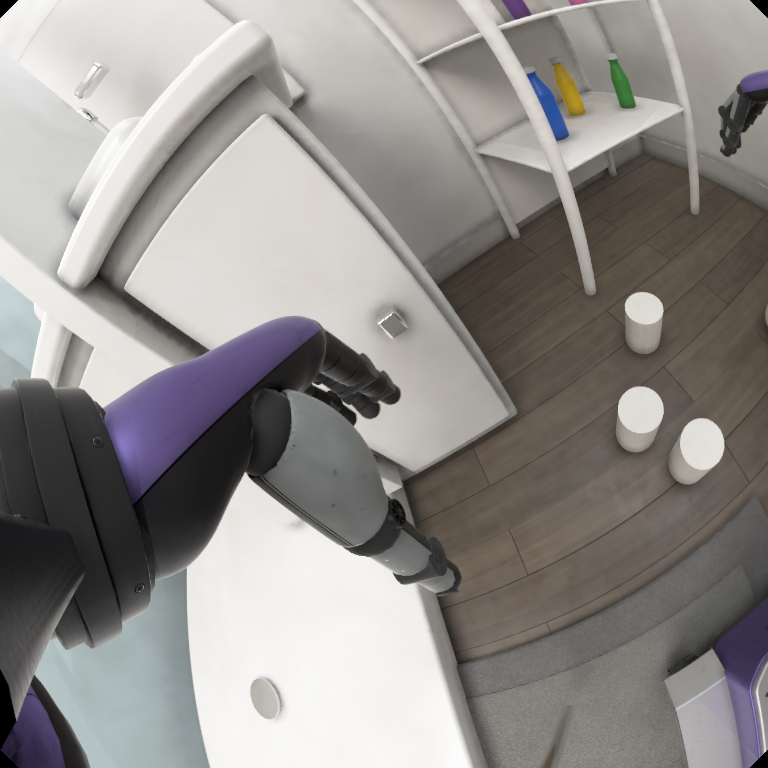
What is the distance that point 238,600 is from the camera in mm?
879

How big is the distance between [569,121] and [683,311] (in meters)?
0.640

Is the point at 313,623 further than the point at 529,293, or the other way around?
the point at 529,293

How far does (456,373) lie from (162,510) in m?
0.547

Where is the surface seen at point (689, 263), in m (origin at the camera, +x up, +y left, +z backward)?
(0.361, -0.915, -0.594)

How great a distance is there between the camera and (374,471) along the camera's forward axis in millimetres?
149

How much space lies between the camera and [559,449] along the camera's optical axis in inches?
25.96

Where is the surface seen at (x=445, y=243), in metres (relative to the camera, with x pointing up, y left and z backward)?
(0.539, -0.236, -1.131)

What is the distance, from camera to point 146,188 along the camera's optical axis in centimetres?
25.3

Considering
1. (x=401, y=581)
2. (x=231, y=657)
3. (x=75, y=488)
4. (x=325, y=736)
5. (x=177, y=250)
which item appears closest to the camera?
(x=75, y=488)

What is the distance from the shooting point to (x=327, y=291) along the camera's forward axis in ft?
1.335

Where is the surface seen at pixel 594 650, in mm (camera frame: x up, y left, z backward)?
(-518, -409, -368)

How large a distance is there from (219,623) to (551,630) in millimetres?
1139

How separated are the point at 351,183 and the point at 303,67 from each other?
2.504 ft

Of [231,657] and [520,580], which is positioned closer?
[520,580]

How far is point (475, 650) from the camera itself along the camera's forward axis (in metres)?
0.519

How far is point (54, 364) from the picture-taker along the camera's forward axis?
313 millimetres

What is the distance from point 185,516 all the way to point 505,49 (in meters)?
0.734

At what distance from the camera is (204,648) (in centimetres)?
84.2

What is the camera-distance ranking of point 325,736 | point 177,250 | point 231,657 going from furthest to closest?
point 231,657 → point 325,736 → point 177,250

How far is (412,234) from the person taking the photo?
3.543 feet

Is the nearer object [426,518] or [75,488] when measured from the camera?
[75,488]

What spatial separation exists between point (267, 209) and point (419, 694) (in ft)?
2.937
